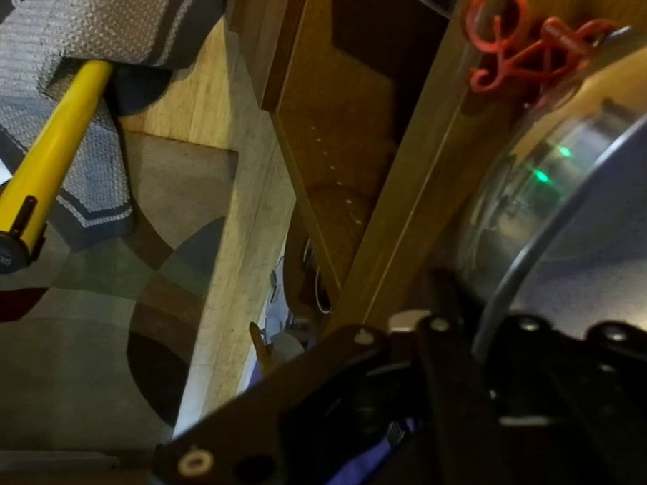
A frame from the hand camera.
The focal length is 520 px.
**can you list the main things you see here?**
there's a yellow pole, a grey woven cloth, a patterned rug, a wooden shelf, a red bicycle-shaped thing, a shiny round metal object and part of a black gripper.

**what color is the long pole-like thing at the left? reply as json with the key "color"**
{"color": "yellow"}

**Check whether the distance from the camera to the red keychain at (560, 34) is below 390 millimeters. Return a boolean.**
True

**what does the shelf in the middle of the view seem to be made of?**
it looks like it's made of wood.

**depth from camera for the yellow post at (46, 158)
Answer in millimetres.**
878 millimeters

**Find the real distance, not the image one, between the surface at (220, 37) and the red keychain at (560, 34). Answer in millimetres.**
1573 millimeters

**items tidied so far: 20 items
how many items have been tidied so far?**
20 items

